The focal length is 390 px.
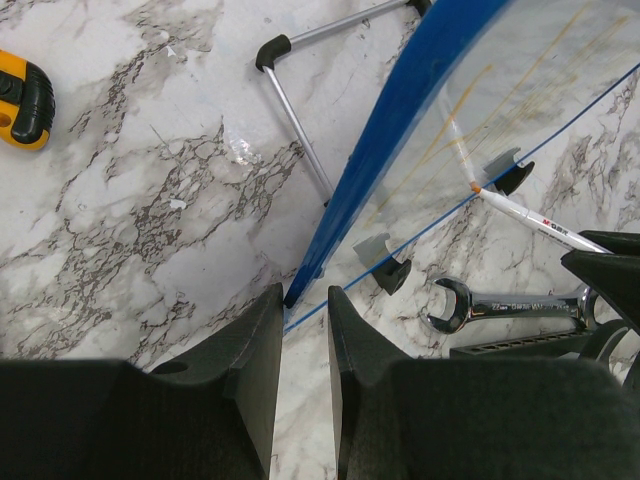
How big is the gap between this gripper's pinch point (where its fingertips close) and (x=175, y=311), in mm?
98

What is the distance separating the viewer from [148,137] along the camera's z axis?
0.209m

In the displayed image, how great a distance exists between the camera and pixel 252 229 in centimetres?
23.1

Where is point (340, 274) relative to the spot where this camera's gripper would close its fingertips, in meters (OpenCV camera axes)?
(0.018, 0.000, 0.105)

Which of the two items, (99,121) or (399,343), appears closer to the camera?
(99,121)

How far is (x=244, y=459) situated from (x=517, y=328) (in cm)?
30.9

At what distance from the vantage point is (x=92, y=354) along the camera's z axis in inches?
7.68

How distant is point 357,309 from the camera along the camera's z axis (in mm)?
262

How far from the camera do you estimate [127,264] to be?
203 mm

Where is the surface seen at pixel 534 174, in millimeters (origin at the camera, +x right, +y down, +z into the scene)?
(188, -63, 346)

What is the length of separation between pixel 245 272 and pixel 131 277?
60 millimetres

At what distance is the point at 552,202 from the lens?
354 mm

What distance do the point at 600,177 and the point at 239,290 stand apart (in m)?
0.376

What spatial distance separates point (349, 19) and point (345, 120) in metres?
0.071

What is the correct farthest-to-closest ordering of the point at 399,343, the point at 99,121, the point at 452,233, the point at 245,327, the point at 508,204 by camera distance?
the point at 452,233 → the point at 399,343 → the point at 508,204 → the point at 99,121 → the point at 245,327

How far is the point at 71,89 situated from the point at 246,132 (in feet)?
0.296

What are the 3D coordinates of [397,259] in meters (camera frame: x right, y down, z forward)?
(0.052, 0.010, 0.277)

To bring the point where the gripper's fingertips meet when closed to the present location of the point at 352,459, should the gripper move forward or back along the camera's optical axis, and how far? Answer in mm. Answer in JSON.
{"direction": "back", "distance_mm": 82}

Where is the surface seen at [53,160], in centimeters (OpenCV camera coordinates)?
(-13.3, -4.2, 19.1)

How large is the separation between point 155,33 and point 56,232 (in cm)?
11.9

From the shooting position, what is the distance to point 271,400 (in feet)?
0.376

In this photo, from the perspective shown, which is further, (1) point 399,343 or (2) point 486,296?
(2) point 486,296

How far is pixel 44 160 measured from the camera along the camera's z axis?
189mm

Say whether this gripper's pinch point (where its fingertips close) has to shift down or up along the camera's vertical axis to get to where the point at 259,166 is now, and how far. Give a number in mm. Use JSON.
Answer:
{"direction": "up", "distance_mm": 66}

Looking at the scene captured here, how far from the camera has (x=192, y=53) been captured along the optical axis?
0.221m

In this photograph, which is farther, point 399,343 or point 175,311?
point 399,343

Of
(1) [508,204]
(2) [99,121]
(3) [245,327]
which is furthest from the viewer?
(1) [508,204]
